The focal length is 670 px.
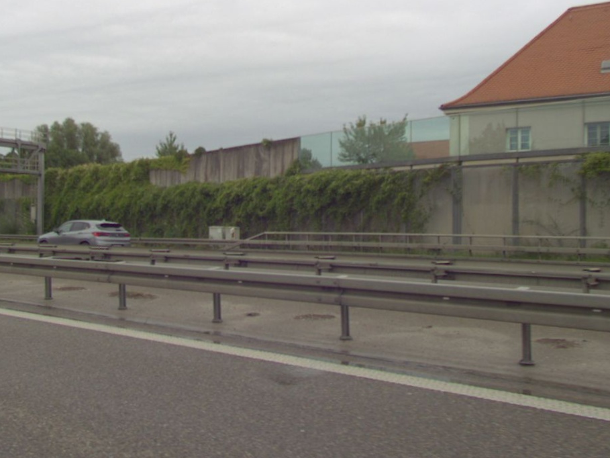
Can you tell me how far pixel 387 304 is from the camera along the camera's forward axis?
699 cm

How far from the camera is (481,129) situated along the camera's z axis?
3232 cm

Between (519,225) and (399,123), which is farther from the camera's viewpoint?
(399,123)

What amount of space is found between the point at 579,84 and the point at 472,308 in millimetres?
27656

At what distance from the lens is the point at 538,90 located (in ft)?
104

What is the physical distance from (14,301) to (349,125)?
3653 cm

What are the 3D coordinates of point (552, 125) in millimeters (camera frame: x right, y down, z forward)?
(10855, -4476, 30857)

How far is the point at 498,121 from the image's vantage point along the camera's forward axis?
105ft

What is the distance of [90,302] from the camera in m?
11.0

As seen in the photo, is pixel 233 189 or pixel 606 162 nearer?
pixel 606 162

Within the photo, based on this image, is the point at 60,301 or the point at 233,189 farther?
the point at 233,189

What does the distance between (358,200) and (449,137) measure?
5.24m

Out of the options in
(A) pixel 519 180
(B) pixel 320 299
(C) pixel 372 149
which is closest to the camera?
(B) pixel 320 299

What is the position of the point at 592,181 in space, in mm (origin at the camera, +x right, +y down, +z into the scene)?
(10709, -1765, 26410)

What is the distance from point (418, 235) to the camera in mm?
30822

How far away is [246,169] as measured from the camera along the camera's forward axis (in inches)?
1577

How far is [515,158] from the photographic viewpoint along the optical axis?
92.6 feet

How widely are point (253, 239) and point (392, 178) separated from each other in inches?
420

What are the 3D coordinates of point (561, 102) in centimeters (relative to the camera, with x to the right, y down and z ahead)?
(1110, -541, 3046)

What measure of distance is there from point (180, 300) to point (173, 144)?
43851 mm

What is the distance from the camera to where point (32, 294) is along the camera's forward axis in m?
12.0

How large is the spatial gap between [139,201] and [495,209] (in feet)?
92.9

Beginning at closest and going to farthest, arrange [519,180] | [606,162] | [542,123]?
1. [606,162]
2. [519,180]
3. [542,123]
